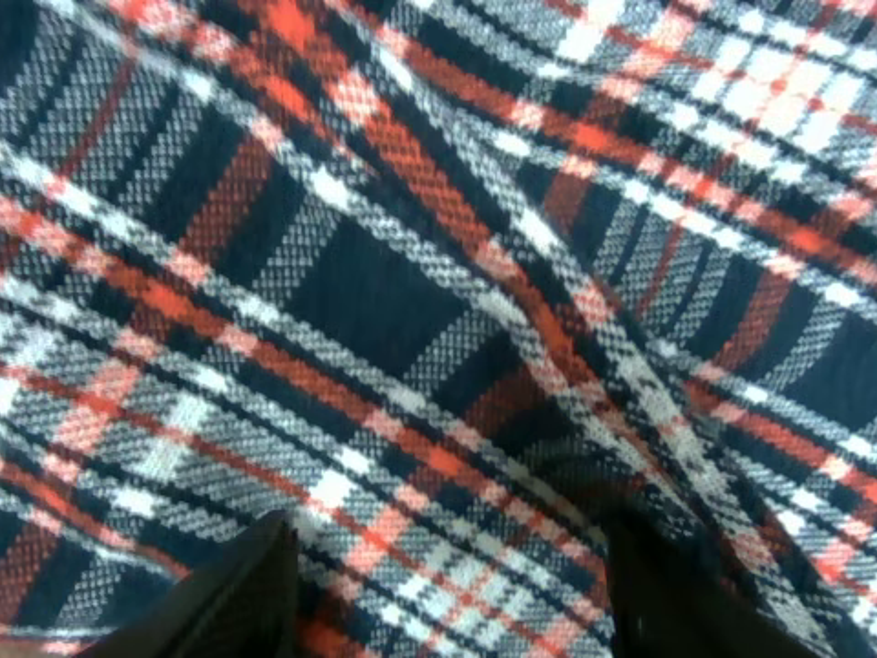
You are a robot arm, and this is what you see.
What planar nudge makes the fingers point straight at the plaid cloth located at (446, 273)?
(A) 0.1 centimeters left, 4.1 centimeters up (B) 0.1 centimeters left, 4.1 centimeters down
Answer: (A) 0.1 centimeters left, 4.1 centimeters up
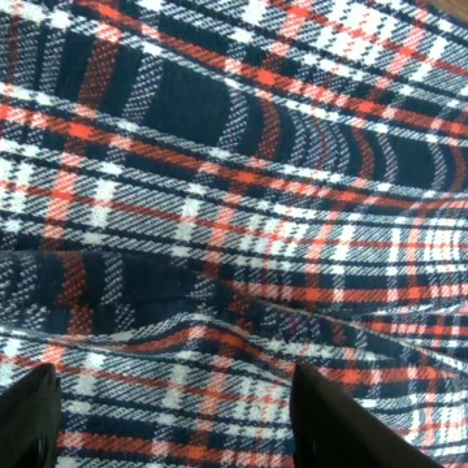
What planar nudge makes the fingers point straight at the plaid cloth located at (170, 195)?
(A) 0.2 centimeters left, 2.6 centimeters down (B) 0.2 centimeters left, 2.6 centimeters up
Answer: (B) 0.2 centimeters left, 2.6 centimeters up
